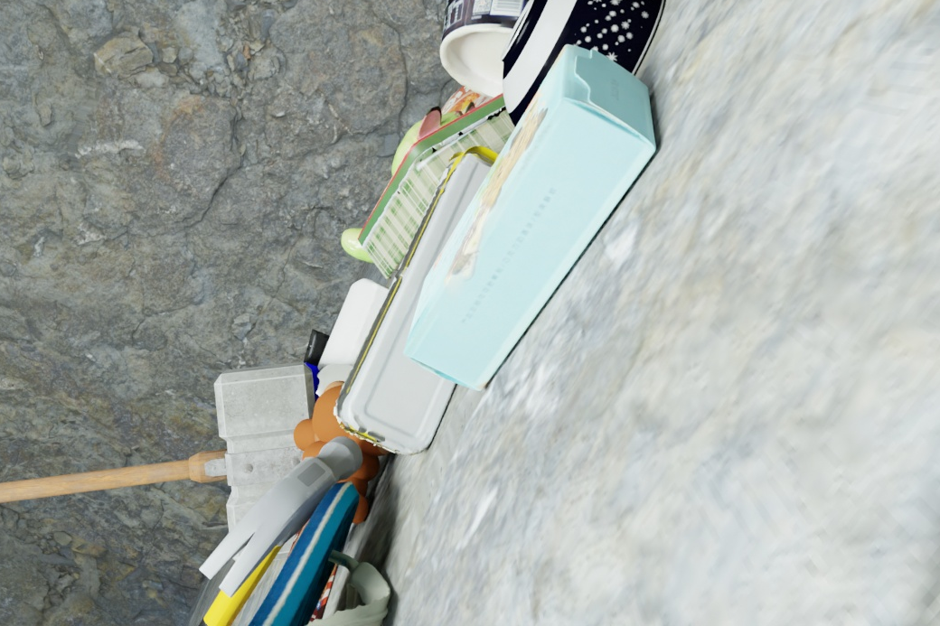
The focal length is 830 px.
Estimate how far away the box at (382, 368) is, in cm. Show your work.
Edges: (495, 152), (364, 439)
Real span ≈ 20.7 cm
Span in the image = sqrt((495 - 364)^2 + (439 - 152)^2) = 315 px
Depth = focal length * real span / span in the image = 830 * 20.7 / 315 = 54.5 cm
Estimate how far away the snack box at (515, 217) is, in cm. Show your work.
Edges: (626, 69), (436, 374)
Real span ≈ 18.7 cm
Span in the image = sqrt((626 - 436)^2 + (374 - 69)^2) = 359 px
Depth = focal length * real span / span in the image = 830 * 18.7 / 359 = 43.2 cm
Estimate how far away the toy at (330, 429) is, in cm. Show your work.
Edges: (303, 419), (365, 520)
Real span ≈ 9.2 cm
Span in the image = sqrt((365 - 303)^2 + (520 - 419)^2) = 119 px
Depth = focal length * real span / span in the image = 830 * 9.2 / 119 = 64.2 cm
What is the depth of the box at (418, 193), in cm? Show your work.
Edges: (500, 96), (359, 260)
Real span ≈ 17.8 cm
Span in the image = sqrt((500 - 359)^2 + (260 - 96)^2) = 216 px
Depth = focal length * real span / span in the image = 830 * 17.8 / 216 = 68.4 cm
